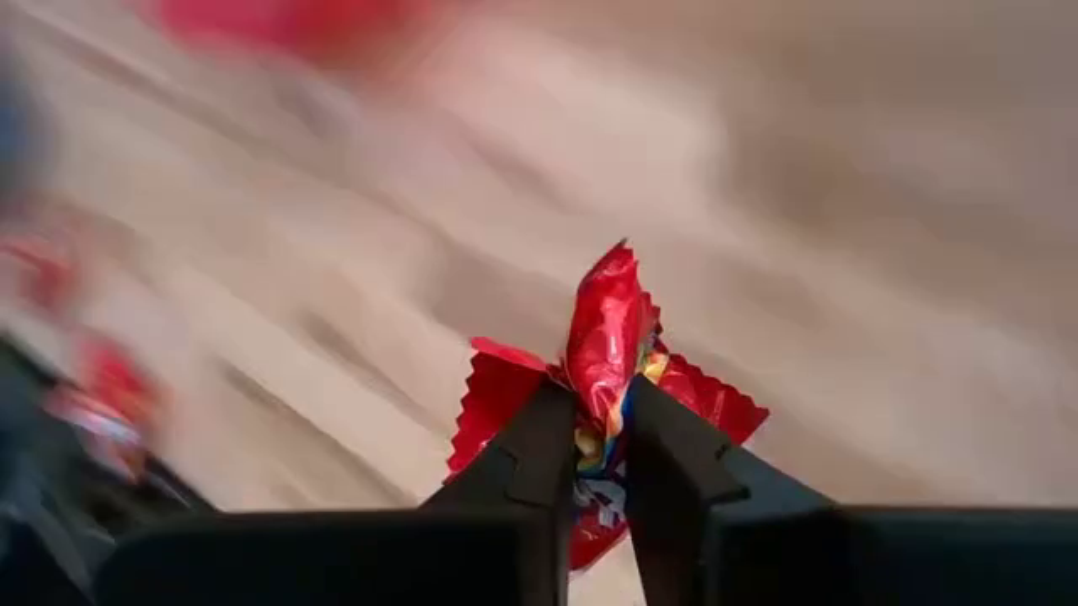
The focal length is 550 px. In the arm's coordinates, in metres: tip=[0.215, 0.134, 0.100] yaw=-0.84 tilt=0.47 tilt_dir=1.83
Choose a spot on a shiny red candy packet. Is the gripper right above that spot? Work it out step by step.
Shiny red candy packet: pixel (610, 344)
Spot straight below the gripper: (698, 310)
Error right in the image ≈ 0.006 m (as if seen from straight overhead; perspective puts the point's pixel left of the landing spot)
Error up in the image ≈ 0.015 m (as if seen from straight overhead; perspective puts the point's pixel below the landing spot)
Image right, in the arm's axes = (cos(yaw), sin(yaw)) = (cos(-0.84), sin(-0.84)) = (0.667, -0.745)
Image up, in the arm's axes = (-sin(yaw), cos(yaw)) = (0.745, 0.667)
Move = error right × image right + error up × image up = 0.006 × (0.667, -0.745) + 0.015 × (0.745, 0.667) = (0.015, 0.006) m
Target = tip + move = (0.215, 0.134) + (0.015, 0.006) = (0.230, 0.140) m
Length of the move = √(0.015² + 0.006²) = 0.016 m
Lined up (within 0.02 m)? 0.016 < 0.02, so yes
